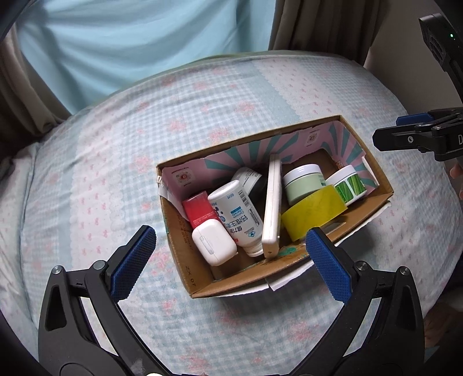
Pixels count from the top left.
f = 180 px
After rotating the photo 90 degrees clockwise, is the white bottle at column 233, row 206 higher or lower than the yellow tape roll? higher
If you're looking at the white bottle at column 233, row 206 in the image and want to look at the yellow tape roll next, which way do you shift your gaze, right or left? right
